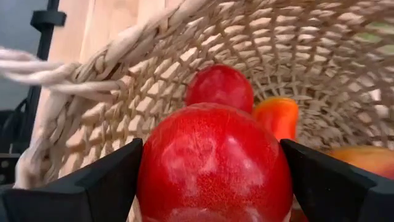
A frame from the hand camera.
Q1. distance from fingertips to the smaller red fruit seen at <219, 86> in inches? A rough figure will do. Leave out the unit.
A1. 5

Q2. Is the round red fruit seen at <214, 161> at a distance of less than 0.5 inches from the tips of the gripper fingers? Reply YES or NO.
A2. NO.

